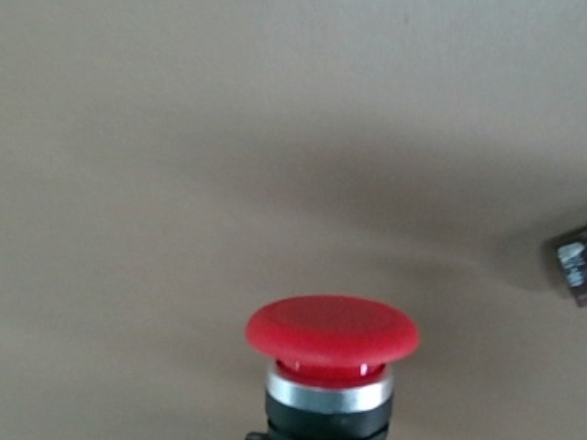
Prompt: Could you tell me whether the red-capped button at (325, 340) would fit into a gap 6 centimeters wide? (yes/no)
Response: yes

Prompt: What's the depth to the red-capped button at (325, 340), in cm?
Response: 14.0 centimeters

